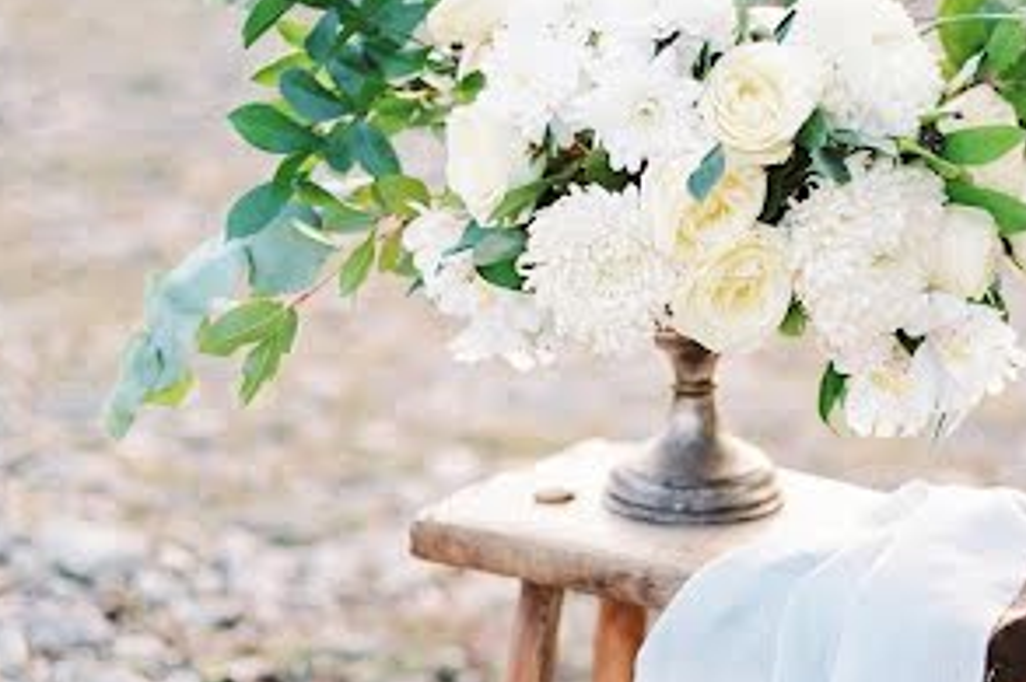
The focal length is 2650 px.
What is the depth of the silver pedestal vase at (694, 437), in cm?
304.1
